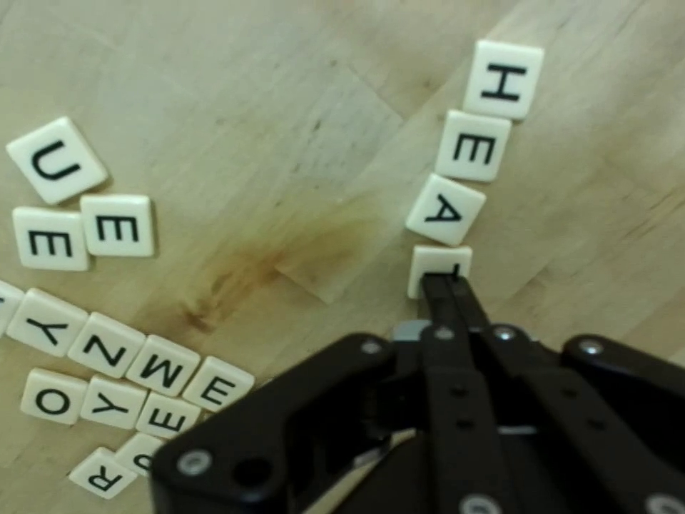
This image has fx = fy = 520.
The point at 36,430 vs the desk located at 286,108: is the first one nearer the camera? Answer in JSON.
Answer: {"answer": false}
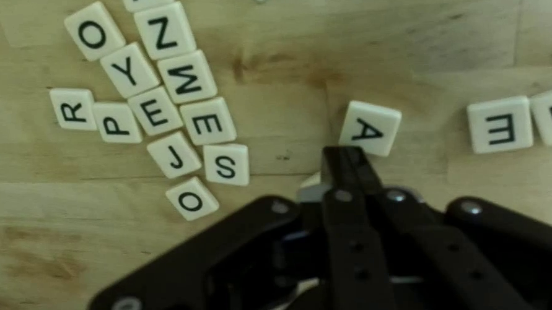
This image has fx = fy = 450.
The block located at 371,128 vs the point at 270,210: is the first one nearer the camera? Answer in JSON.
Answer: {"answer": false}
